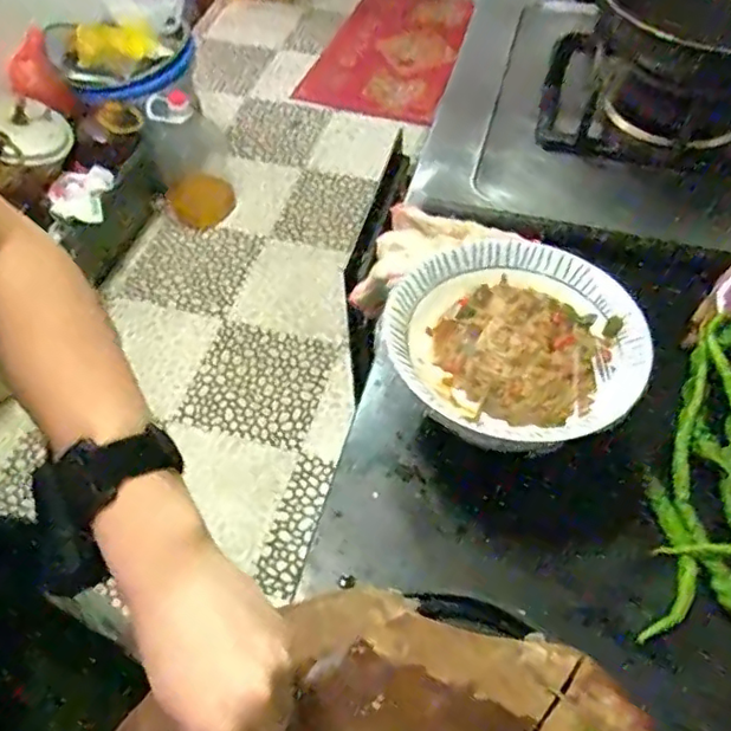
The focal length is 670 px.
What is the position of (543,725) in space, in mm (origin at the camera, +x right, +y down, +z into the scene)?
(101, 205, 381)

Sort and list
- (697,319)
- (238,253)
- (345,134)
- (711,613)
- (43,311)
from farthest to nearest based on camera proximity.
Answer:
(345,134) → (238,253) → (697,319) → (711,613) → (43,311)

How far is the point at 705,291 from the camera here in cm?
56.9

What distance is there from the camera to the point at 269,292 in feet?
5.564

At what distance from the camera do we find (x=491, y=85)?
1.414m

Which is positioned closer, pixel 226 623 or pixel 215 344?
pixel 226 623

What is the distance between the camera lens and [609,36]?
75.1cm

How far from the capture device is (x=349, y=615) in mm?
418

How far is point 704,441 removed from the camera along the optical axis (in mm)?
509

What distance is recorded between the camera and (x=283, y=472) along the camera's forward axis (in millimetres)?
1381

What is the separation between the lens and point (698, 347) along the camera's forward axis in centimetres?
54.4

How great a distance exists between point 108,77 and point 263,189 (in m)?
0.470

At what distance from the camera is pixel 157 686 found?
0.997 feet

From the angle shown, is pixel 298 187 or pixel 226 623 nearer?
pixel 226 623

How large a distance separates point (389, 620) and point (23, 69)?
1.570 metres

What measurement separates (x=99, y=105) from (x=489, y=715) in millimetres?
1605

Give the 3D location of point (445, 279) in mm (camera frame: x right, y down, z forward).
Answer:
(62, -67, 520)

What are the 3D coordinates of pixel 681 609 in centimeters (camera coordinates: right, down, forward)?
(21.3, 16.5, 45.2)

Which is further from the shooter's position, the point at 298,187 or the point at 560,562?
the point at 298,187

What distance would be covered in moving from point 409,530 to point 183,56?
150.4 centimetres

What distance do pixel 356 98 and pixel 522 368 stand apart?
1.884 metres

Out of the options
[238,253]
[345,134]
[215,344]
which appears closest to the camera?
[215,344]

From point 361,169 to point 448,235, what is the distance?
53.08 inches
